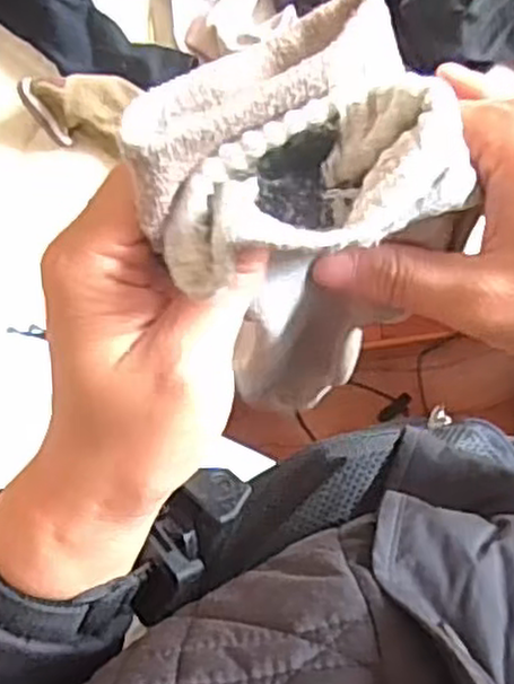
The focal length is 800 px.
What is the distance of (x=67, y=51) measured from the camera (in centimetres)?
62.4

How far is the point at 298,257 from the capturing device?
0.259 meters

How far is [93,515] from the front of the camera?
0.789 ft

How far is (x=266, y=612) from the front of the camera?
228 millimetres

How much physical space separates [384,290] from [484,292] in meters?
0.033

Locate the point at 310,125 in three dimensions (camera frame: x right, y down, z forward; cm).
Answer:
(1.3, -5.1, 19.7)

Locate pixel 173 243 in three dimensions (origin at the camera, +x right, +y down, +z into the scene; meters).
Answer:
(-0.021, -0.025, 0.207)

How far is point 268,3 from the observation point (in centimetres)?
62.7

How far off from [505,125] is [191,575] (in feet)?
0.604

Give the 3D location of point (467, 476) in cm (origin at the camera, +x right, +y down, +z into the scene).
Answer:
(8.9, 5.8, 33.7)

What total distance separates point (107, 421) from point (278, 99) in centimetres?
9.6

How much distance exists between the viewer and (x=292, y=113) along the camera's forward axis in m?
0.197

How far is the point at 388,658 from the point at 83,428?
10.4cm

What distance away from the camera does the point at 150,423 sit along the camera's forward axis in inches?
8.72

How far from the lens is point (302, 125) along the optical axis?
19.8 cm

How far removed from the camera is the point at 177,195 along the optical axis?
0.671ft

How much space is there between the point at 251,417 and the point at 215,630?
0.708m
